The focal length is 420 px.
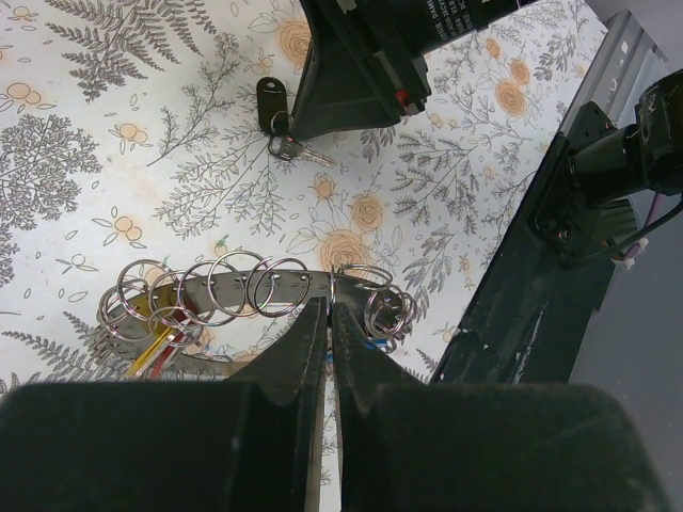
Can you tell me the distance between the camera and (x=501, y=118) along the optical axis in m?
0.41

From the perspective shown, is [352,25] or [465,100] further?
[465,100]

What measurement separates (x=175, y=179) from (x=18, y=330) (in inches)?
4.70

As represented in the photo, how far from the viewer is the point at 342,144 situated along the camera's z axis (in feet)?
1.06

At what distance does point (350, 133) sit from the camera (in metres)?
0.33

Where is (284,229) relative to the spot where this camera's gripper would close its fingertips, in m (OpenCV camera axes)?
(-0.032, -0.039, 0.140)

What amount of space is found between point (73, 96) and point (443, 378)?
0.32 metres

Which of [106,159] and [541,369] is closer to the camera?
[106,159]

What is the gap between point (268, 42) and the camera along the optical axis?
1.033 feet

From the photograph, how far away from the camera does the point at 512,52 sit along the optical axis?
0.43 meters

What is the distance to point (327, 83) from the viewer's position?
0.814ft

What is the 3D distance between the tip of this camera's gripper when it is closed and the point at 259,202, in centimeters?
15.6

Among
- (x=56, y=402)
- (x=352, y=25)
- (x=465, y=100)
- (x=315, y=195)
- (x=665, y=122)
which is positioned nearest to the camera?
(x=56, y=402)

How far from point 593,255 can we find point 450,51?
9.56 inches

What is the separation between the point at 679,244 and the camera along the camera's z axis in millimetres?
493

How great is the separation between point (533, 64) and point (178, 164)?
0.39 meters

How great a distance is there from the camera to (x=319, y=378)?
0.09 metres

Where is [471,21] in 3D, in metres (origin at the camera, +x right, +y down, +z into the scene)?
(0.068, -0.117, 0.204)

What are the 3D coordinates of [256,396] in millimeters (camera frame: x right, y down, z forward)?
(-7, 12, 38)

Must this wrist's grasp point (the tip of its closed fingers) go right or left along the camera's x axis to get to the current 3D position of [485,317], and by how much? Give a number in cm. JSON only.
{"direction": "right", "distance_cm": 12.8}

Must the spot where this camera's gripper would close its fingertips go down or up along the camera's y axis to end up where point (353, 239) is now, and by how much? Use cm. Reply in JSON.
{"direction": "up", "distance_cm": 3.3}

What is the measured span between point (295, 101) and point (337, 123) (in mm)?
36

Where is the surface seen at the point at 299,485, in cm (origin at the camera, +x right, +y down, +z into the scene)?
(-0.5, 3.4, 6.2)

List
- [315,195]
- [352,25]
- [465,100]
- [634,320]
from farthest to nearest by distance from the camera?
[634,320] > [465,100] > [315,195] > [352,25]

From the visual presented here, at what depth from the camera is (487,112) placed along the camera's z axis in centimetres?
39.9

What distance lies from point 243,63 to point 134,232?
5.79 inches
